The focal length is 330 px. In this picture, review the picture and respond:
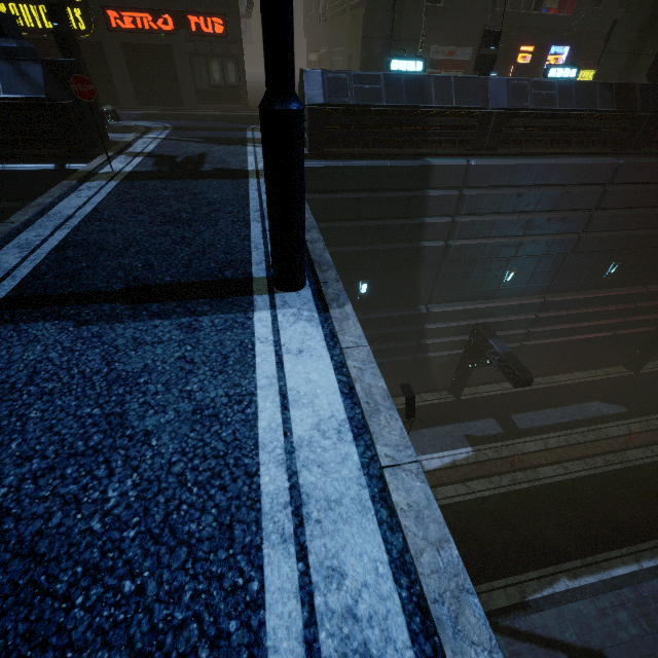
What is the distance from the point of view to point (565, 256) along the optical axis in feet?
47.4

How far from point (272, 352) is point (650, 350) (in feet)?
83.2

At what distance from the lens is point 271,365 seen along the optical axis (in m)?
3.06

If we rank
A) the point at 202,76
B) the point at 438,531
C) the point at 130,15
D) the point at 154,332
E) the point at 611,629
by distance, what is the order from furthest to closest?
1. the point at 202,76
2. the point at 130,15
3. the point at 611,629
4. the point at 154,332
5. the point at 438,531

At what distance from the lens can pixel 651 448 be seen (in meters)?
16.3

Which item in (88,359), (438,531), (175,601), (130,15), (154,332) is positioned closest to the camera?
(175,601)

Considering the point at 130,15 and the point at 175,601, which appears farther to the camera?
the point at 130,15

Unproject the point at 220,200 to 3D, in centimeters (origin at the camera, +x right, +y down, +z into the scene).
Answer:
(-214, -252, 648)

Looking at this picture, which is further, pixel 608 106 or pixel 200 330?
pixel 608 106

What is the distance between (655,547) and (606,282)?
11267mm

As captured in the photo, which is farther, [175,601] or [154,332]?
[154,332]

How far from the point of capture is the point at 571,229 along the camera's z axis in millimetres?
13281

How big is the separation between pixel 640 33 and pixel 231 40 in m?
17.8

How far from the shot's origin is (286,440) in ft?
8.08

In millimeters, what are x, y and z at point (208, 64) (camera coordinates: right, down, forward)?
(-6185, -13554, 16844)

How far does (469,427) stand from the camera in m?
16.9

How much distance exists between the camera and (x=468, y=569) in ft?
39.8

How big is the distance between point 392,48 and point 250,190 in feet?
33.9

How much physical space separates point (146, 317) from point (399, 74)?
10604 millimetres

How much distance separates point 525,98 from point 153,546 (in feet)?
47.1

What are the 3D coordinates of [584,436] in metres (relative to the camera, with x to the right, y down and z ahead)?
(12.98, 5.46, 16.72)

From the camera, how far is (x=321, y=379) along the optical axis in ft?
9.72

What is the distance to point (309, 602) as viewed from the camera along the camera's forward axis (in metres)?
1.73
